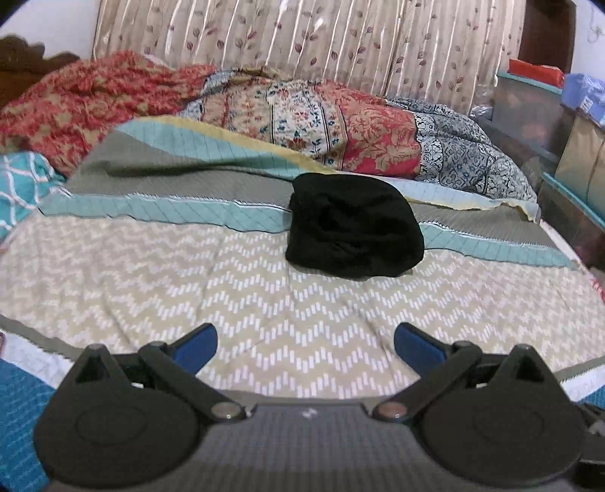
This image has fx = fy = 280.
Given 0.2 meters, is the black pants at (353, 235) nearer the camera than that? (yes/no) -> no
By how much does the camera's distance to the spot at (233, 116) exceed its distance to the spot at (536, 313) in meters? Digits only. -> 0.256
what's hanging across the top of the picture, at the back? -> it's a patterned curtain.
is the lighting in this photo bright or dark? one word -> bright
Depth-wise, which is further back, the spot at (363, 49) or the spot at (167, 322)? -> spot at (363, 49)
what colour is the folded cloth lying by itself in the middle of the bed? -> the folded cloth is black.
